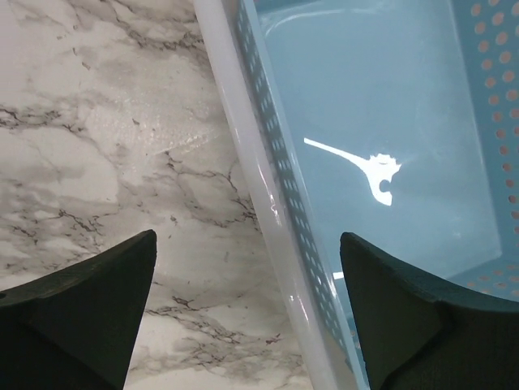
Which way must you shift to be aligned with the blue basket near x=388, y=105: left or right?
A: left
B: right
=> B
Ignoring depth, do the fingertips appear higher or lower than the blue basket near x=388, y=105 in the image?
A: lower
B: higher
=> A
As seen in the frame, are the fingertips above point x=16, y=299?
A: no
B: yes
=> B
